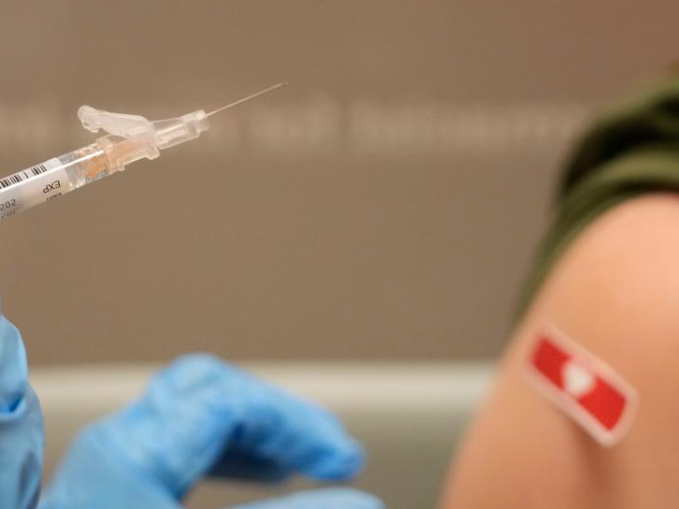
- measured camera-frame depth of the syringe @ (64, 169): 8.5 inches
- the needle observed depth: 9.1 inches
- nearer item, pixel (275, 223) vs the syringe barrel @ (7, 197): the syringe barrel @ (7, 197)
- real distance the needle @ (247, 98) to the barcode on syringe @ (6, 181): 2.1 inches
